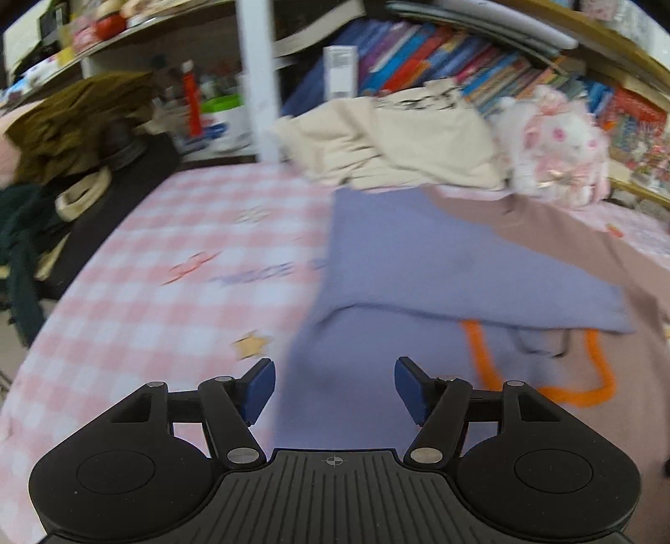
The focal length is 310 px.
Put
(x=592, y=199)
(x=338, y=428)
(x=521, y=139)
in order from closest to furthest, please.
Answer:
(x=338, y=428)
(x=521, y=139)
(x=592, y=199)

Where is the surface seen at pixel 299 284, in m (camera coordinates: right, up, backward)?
(-0.032, 0.004, -0.270)

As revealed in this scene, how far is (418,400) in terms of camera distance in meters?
0.10

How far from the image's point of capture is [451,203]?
0.35 m

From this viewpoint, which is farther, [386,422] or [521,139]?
[521,139]

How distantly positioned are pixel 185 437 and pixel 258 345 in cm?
8.8

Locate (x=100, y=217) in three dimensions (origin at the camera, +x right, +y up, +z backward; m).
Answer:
(-0.321, 0.097, -0.329)

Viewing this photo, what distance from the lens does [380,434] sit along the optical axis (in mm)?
170

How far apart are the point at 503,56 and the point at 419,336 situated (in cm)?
49.1

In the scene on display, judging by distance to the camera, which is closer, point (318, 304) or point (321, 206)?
point (318, 304)

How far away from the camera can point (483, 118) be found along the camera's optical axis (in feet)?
1.34

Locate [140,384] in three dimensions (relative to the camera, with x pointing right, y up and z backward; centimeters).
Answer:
(-15.0, -7.3, -19.8)

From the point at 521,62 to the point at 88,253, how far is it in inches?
28.84

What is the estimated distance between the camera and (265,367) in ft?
0.40

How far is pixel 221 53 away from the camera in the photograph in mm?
512

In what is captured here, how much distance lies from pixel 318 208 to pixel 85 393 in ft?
1.03

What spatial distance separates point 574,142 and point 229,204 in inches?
18.98

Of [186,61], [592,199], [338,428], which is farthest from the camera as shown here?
[186,61]

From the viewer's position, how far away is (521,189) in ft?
1.25

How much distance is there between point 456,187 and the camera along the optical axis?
398 millimetres

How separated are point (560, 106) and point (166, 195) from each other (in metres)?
0.59

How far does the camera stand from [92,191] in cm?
33.4

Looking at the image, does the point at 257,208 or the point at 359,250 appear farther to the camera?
the point at 257,208
